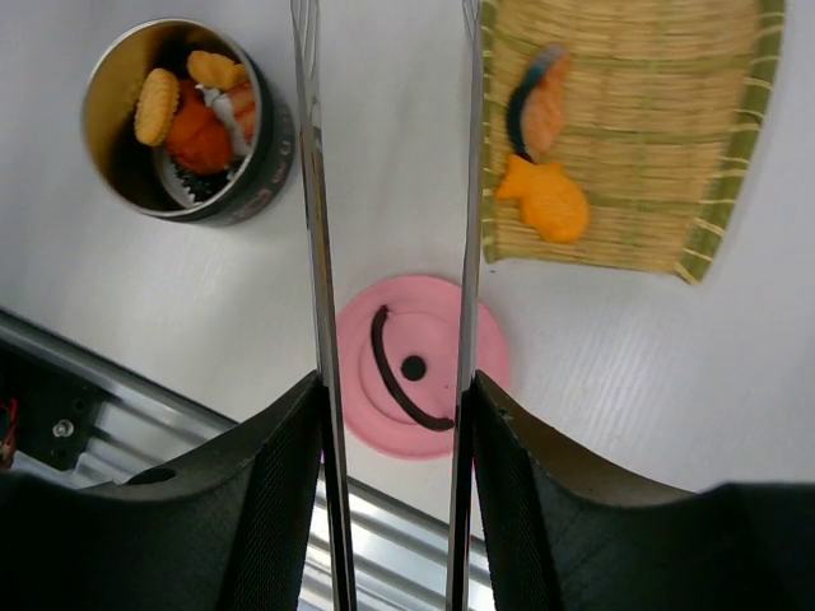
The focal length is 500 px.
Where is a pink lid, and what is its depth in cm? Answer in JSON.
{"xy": [417, 321], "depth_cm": 32.7}
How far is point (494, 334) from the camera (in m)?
0.318
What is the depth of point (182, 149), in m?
0.304
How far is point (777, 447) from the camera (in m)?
0.311
